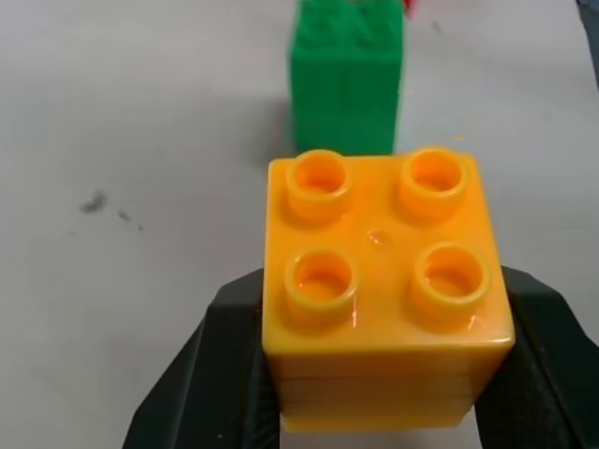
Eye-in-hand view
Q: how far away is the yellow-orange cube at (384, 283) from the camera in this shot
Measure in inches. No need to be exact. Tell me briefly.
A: I'd say 3 inches.
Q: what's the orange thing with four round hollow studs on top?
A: Toy building brick
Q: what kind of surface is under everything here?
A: Plain light grey surface, a few dark marks
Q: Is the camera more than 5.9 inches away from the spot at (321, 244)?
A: nope
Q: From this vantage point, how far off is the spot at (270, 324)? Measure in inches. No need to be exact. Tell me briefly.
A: Looks like 3 inches.
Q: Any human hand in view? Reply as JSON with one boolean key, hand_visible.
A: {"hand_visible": false}
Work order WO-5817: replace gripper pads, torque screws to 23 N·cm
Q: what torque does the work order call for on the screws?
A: 23 N·cm
